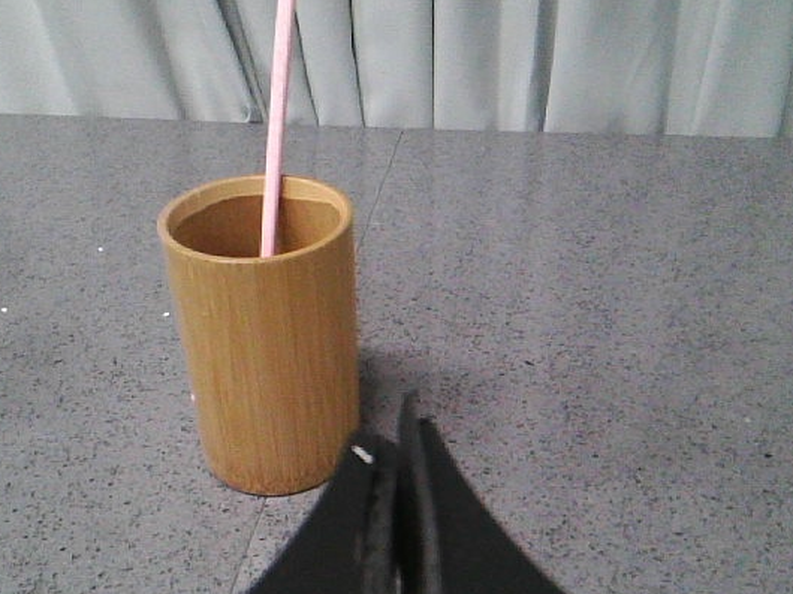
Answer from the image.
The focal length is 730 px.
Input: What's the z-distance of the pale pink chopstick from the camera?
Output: About 324 mm from the camera.
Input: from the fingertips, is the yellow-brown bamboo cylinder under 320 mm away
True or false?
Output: true
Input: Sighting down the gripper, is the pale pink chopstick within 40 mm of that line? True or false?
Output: false
